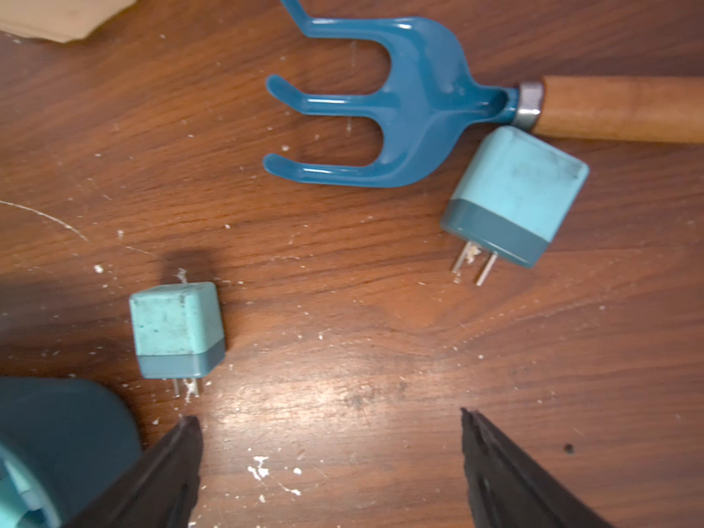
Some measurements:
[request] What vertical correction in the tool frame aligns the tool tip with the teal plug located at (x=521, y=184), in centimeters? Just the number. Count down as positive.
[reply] -6.1
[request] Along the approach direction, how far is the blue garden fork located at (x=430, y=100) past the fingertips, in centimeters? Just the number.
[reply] 9.5
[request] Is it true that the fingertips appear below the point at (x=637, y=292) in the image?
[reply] Yes.
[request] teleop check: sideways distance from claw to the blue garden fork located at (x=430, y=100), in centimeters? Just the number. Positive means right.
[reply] +4.8
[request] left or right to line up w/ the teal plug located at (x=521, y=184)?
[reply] right
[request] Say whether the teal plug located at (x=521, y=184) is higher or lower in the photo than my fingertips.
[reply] Higher.
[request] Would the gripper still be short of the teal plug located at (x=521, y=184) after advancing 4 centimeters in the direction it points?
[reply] Yes.
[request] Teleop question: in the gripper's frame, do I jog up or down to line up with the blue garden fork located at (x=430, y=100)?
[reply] up
